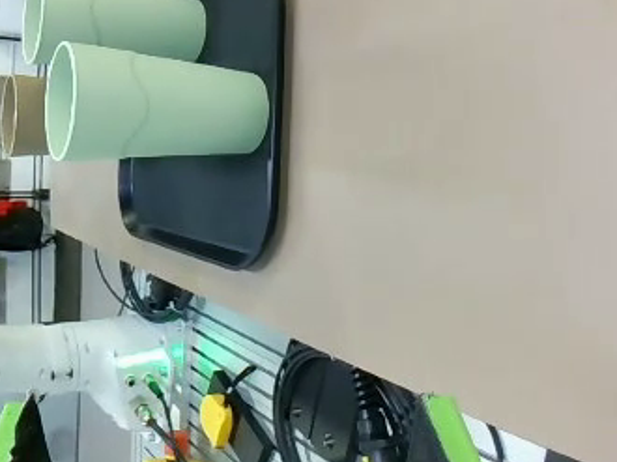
<question>With the gripper at the image centre, which of its sides is less likely to bump the mint cup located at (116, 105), right or left?</question>
<answer>right</answer>
<question>Would a gripper starting at the left edge of the image have more or less risk of hitting the mint cup than one at the right edge?</question>
<answer>more</answer>
